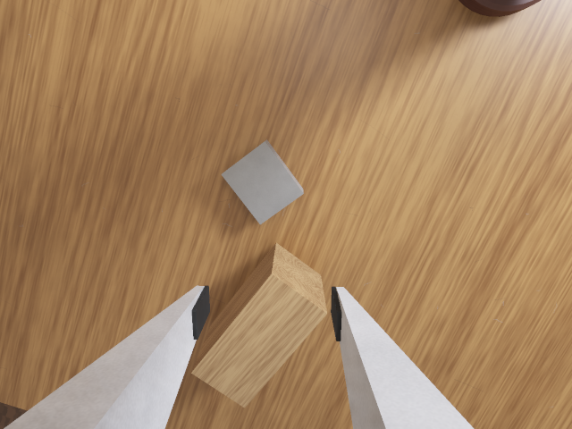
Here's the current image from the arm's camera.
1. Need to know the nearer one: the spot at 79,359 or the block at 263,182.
The block at 263,182 sits closer.
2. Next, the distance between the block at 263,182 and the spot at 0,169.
That's roughly 9.5 inches.
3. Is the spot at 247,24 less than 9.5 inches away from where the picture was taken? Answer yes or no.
no
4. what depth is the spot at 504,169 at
Maybe 13.4 inches.
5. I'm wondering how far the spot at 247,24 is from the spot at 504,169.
Approximately 9.9 inches.
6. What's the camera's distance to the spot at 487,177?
Roughly 13.5 inches from the viewpoint.
